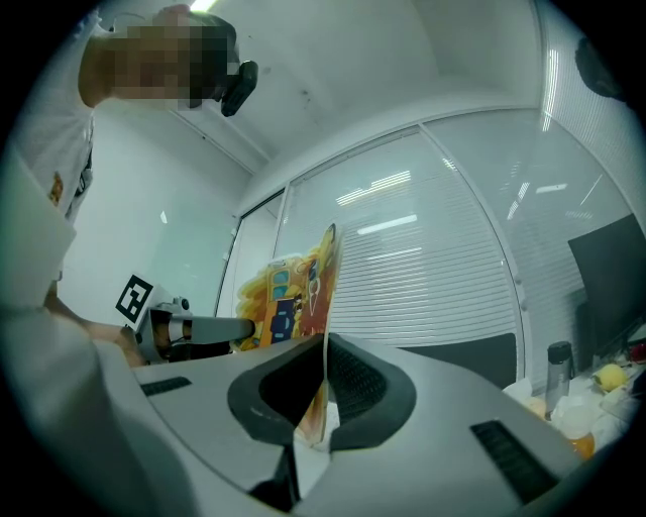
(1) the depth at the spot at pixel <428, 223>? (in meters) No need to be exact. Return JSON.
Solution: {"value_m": 0.61}
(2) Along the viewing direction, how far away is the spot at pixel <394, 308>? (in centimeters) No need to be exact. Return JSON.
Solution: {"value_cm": 56}
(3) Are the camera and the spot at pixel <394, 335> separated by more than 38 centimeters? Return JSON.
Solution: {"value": true}
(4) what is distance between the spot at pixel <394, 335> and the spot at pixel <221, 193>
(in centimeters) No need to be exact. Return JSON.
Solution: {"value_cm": 243}
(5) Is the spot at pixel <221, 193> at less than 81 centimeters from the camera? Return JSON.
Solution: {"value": false}
